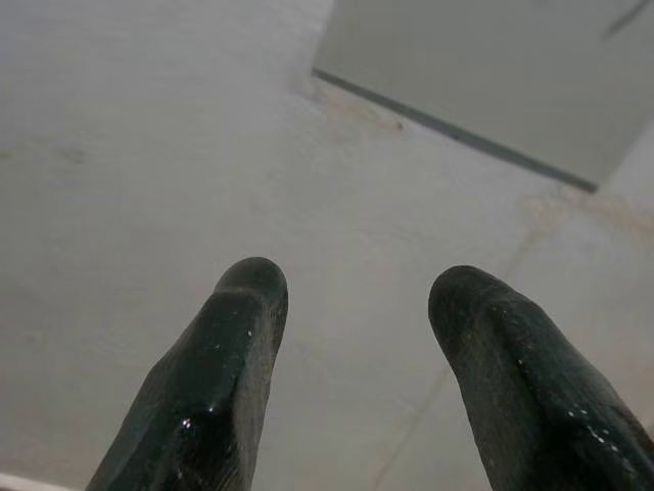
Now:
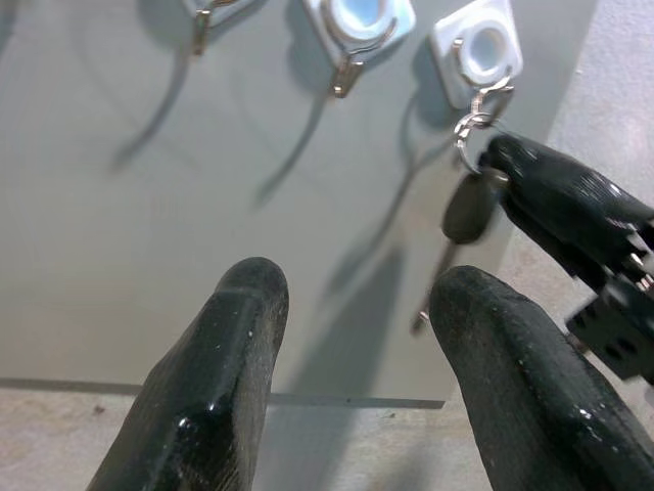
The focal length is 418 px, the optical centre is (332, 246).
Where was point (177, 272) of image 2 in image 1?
[499, 32]
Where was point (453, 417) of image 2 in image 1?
[623, 204]
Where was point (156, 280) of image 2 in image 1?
[485, 35]
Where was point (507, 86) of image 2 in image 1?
out of view
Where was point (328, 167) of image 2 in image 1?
out of view
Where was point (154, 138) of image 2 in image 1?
out of view
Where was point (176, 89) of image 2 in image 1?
out of view
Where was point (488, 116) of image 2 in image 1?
out of view
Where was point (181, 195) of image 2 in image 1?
out of view
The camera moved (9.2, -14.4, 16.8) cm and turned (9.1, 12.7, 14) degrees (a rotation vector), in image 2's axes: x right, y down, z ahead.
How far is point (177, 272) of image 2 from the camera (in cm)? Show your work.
Same point in image 1: (499, 32)
Lens distortion: small
Without the rotation = (499, 32) rotated by (-9.1, -12.7, -14) degrees = (350, 98)
Parallax in y = 98 - 272 = -174 px
Pixels from centre = 98 - 246 = -148 px
Depth = (focal length * move down - pixels from centre * move ahead) / parallax = (418 * (-14.4) - (-148) * 16.8) / (-174) = (-6019.2 - (-2486.4)) / (-174) = -3532.8 / (-174) = 20.3 cm
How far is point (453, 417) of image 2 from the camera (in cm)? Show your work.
Same point in image 1: (623, 204)
Lens distortion: small
Without the rotation = (623, 204) rotated by (-9.1, -12.7, -14) degrees = (492, 221)
Parallax in y = 221 - 417 = -196 px
Pixels from centre = 221 - 246 = -25 px
Depth = (focal length * move down - pixels from centre * move ahead) / parallax = (418 * (-14.4) - (-25) * 16.8) / (-196) = (-6019.2 - (-420)) / (-196) = -5599.2 / (-196) = 28.6 cm
